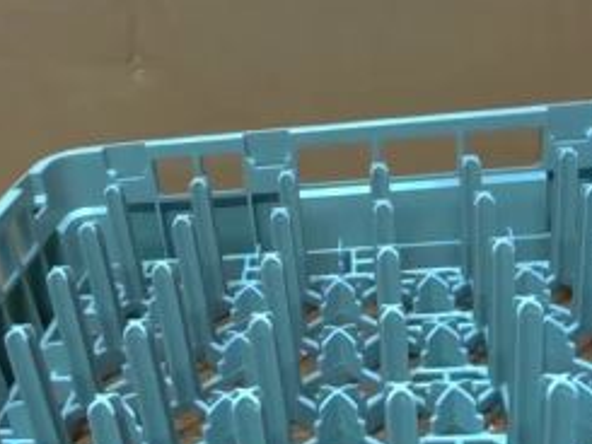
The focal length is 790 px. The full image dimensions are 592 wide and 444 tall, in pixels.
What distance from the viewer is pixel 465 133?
1.638ft

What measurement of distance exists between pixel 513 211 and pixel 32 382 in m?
0.305

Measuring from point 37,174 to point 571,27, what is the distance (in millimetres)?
380

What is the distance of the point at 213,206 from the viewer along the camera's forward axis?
513 millimetres

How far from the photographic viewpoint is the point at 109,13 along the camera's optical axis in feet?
1.867

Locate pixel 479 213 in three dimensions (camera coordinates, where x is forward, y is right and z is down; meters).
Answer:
(0.452, 0.104, -0.005)

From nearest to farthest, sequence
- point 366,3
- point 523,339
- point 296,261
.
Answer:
1. point 523,339
2. point 296,261
3. point 366,3

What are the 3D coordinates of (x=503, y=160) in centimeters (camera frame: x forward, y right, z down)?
(55.3, 14.3, -4.2)

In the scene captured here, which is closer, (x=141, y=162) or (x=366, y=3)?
(x=141, y=162)

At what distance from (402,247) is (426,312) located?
0.064m

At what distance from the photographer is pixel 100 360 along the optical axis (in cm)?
44.9

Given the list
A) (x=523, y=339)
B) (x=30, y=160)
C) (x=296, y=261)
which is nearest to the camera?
(x=523, y=339)

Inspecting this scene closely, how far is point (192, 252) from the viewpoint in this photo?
1.535 ft

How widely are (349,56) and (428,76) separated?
0.196 ft

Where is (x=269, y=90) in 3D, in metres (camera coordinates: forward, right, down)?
(0.588, -0.020, -0.098)

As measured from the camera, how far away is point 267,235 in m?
0.519

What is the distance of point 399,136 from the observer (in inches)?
19.76

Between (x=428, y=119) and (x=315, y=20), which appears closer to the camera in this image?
(x=428, y=119)

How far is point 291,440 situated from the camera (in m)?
0.347

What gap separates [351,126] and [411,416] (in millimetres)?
238

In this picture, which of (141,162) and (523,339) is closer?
(523,339)

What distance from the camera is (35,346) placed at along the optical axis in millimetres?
352

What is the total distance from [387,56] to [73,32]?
0.231 metres
